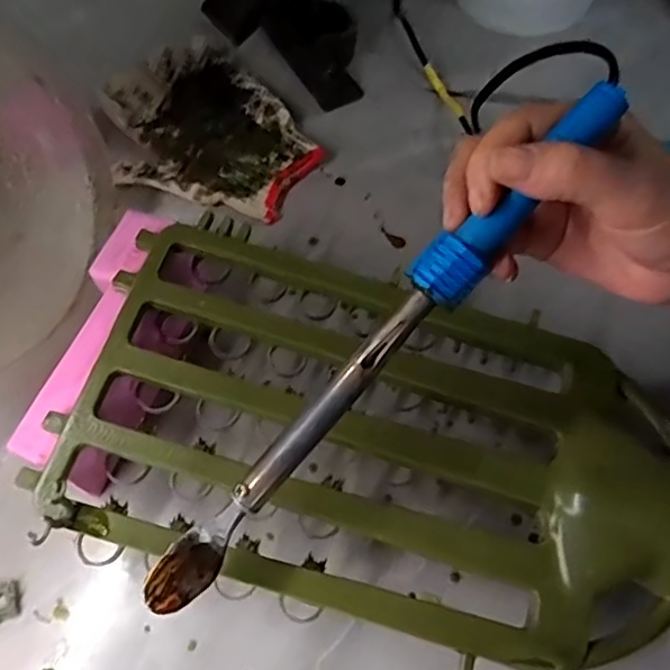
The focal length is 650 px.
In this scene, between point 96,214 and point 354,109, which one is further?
point 354,109

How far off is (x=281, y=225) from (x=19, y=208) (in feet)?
0.586

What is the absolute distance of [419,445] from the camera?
1.133ft

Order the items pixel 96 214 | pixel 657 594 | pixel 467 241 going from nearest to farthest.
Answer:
pixel 467 241, pixel 657 594, pixel 96 214

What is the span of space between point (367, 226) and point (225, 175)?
0.117 m

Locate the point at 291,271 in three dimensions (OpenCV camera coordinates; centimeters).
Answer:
(-2.5, -3.7, 38.0)

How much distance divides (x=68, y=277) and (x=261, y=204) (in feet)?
0.483

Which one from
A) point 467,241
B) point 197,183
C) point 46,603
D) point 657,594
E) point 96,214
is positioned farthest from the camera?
point 197,183

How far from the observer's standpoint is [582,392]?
36.1 cm

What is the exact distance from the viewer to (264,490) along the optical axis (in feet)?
0.906

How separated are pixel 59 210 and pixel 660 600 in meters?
0.428

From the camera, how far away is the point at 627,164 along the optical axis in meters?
0.252

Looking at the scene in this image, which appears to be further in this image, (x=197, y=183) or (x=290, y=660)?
(x=197, y=183)

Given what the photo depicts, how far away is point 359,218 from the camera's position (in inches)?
19.66

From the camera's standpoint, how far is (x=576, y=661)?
12.14 inches

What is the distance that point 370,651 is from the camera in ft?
1.161

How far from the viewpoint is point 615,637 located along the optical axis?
1.046 ft

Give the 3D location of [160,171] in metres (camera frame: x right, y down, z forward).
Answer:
(-0.139, -0.130, 0.517)

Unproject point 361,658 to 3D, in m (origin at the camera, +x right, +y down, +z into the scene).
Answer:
(0.014, 0.176, 0.352)

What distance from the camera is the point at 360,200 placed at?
50.2 centimetres

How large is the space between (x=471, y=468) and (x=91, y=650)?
23.2 cm

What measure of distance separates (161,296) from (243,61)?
1.042ft

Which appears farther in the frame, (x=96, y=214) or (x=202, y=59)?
(x=202, y=59)
